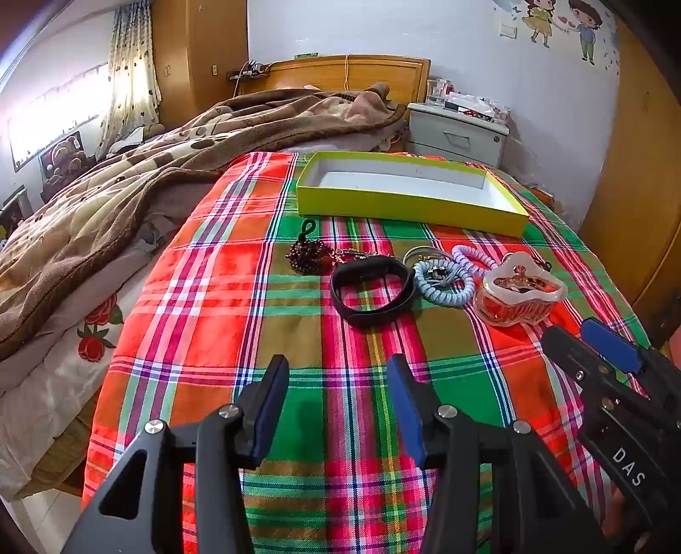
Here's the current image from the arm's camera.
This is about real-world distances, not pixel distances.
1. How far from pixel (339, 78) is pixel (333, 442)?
Straight line: 169.7 cm.
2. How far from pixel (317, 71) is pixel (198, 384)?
Straight line: 177.8 cm.
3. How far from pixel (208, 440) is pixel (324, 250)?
Straight line: 17.9 cm.
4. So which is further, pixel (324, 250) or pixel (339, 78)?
Pixel (339, 78), by depth.
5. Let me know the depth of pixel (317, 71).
The camera is 119.5 cm from pixel (317, 71).
